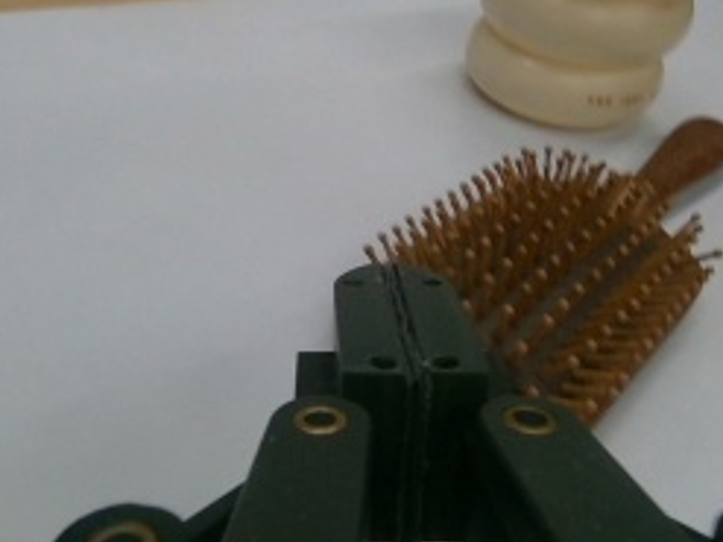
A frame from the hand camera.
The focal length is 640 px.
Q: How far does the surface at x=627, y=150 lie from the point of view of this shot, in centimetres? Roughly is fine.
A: The surface at x=627, y=150 sits about 32 cm away.
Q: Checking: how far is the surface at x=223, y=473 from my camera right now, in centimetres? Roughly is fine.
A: Roughly 17 cm.
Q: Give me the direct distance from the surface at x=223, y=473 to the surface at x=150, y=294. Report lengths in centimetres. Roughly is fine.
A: Straight line: 7 cm.
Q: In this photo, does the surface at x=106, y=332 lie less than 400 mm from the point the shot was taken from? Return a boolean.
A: true
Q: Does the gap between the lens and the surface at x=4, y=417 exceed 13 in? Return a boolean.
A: false
